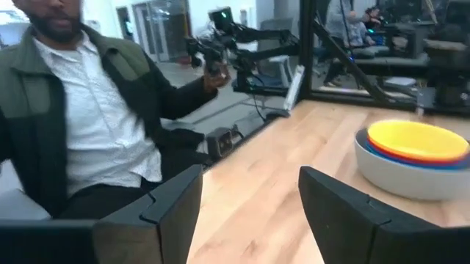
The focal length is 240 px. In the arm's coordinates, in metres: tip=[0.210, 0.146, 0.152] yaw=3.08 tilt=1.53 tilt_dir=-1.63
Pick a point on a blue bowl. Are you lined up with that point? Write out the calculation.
Blue bowl: pixel (460, 165)
Spot straight below the gripper: below the picture
Error right in the picture: about 0.262 m
Error up in the picture: about 0.159 m
Picture right, in the arm's axes = (cos(yaw), sin(yaw)) = (cos(3.08), sin(3.08)) = (-0.998, 0.062)
Picture up, in the arm's axes = (-sin(yaw), cos(yaw)) = (-0.062, -0.998)
Move = error right * picture right + error up * picture up = 0.262 * (-0.998, 0.062) + 0.159 * (-0.062, -0.998) = (-0.271, -0.142) m
New position = tip + move = (0.210, 0.146) + (-0.271, -0.142) = (-0.061, 0.004) m
Distance to move = sqrt((-0.271)^2 + (-0.142)^2) = 0.306 m
Lined up (within 0.02 m)? 0.306 >= 0.02, so no
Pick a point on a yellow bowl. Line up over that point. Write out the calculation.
Yellow bowl: pixel (420, 141)
Spot straight below the gripper: below the picture
Error right in the picture: about 0.271 m
Error up in the picture: about 0.238 m
Picture right, in the arm's axes = (cos(yaw), sin(yaw)) = (cos(3.08), sin(3.08)) = (-0.998, 0.062)
Picture up, in the arm's axes = (-sin(yaw), cos(yaw)) = (-0.062, -0.998)
Move = error right * picture right + error up * picture up = 0.271 * (-0.998, 0.062) + 0.238 * (-0.062, -0.998) = (-0.285, -0.221) m
New position = tip + move = (0.210, 0.146) + (-0.285, -0.221) = (-0.075, -0.075) m
Distance to move = sqrt((-0.285)^2 + (-0.221)^2) = 0.361 m
Lined up already (within 0.02 m)? 0.361 >= 0.02, so no
